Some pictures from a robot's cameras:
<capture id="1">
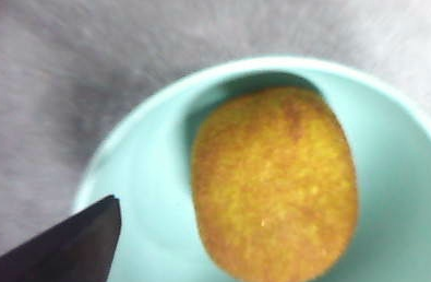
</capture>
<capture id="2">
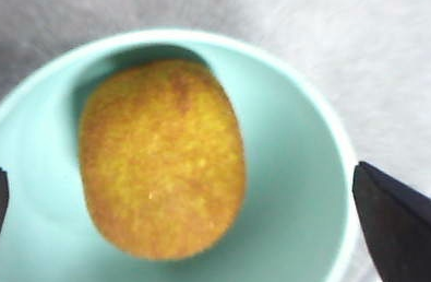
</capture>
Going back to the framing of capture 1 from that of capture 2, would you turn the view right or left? left
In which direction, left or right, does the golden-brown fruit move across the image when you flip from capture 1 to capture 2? left
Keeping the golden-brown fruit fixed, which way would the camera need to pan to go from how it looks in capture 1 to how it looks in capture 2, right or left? right
